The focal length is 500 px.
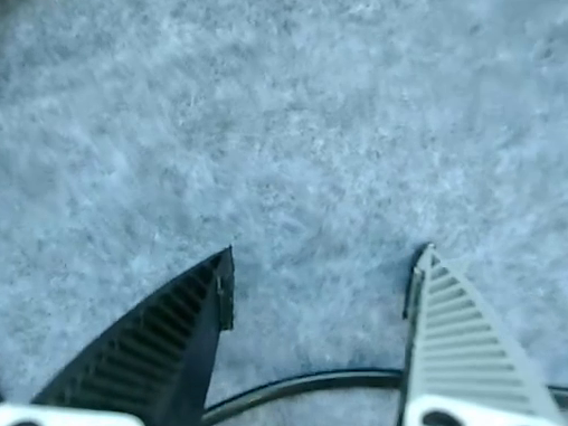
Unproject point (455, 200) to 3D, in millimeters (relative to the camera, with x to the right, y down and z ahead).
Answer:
(44, -3, 132)

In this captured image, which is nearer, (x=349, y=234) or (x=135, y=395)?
(x=135, y=395)

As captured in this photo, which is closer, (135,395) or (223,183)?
(135,395)

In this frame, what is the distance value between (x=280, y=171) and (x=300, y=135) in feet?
0.036

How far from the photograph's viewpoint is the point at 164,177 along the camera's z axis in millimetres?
140

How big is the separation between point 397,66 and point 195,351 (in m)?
0.084

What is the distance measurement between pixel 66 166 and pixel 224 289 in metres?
0.060

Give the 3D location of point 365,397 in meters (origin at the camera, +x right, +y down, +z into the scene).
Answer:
(0.023, 0.053, 0.148)

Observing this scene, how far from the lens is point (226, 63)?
0.130m

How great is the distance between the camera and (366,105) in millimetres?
129

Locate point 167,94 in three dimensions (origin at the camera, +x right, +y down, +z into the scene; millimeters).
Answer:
(-31, -32, 133)

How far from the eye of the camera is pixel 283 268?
14.1cm

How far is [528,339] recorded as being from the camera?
0.460ft

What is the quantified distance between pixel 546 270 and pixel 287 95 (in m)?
0.081

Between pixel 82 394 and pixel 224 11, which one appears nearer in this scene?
pixel 82 394

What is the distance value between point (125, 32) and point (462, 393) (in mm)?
114

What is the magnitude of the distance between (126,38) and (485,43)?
9.1 cm

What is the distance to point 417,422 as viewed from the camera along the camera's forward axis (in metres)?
0.075

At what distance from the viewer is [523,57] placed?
0.126m

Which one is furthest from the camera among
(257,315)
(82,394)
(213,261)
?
(257,315)

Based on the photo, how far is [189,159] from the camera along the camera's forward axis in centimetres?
13.8

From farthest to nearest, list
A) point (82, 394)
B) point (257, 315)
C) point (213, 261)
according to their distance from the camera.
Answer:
point (257, 315) → point (213, 261) → point (82, 394)

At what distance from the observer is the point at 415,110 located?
0.421ft
